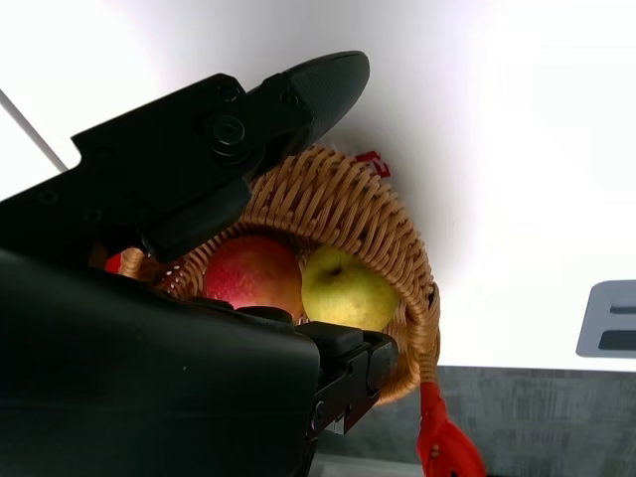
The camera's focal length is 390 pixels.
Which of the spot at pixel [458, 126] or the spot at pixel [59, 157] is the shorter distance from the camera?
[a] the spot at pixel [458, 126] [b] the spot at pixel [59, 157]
a
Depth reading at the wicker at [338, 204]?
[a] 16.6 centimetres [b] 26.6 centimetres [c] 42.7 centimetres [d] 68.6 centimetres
a
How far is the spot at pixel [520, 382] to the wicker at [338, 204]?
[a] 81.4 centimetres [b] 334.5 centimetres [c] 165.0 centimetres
c
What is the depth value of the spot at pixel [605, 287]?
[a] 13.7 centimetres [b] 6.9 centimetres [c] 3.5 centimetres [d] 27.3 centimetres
d
